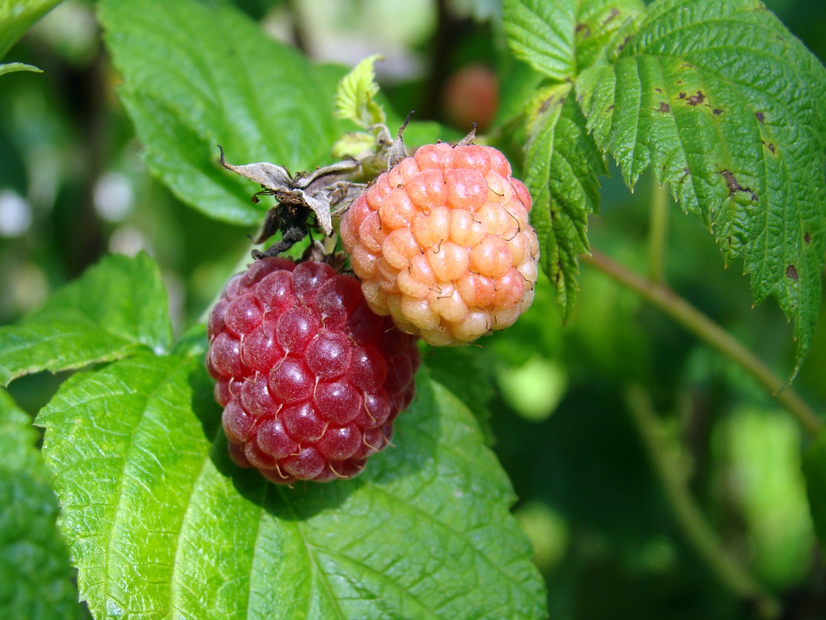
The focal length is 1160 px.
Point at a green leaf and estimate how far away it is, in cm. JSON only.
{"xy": [561, 186], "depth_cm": 11.2}
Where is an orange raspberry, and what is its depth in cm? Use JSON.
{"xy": [444, 244], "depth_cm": 10.2}
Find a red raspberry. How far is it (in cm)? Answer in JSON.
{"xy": [306, 371], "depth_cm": 10.9}
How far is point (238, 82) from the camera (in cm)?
14.7
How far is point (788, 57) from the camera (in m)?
0.112
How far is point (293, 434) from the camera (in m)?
0.108
